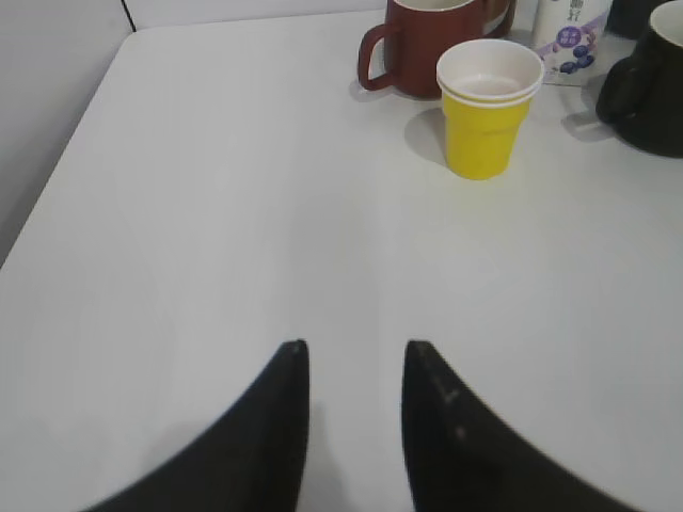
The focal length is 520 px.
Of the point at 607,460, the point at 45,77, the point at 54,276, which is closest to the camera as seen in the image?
the point at 607,460

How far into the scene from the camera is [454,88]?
35.4 centimetres

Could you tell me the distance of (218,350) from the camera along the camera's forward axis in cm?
32.7

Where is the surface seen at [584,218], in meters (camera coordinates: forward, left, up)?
(0.373, -0.172, 0.014)

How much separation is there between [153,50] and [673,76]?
0.499 m

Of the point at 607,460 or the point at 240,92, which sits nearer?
the point at 607,460

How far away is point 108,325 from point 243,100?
0.836 ft

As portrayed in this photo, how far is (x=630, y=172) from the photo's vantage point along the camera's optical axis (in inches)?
15.76

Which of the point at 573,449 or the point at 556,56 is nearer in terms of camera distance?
the point at 573,449

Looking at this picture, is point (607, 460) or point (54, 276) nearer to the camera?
point (607, 460)

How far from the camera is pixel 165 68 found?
0.557 metres

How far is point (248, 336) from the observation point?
0.331 metres

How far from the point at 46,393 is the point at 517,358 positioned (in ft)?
0.919

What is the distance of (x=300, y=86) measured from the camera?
1.689 ft

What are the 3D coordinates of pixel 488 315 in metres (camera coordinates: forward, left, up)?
(0.327, -0.091, -0.048)

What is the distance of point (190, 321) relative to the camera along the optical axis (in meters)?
0.343

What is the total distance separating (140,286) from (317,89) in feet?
0.843

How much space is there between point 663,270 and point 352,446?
22.6cm

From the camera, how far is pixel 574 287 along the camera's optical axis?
33.6 cm

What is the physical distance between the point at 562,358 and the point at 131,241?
1.003ft

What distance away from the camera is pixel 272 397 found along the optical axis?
0.090 metres

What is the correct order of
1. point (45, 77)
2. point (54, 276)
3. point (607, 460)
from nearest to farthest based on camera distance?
point (607, 460)
point (54, 276)
point (45, 77)

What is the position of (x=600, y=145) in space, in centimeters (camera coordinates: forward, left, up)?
(42.3, -20.7, 7.4)
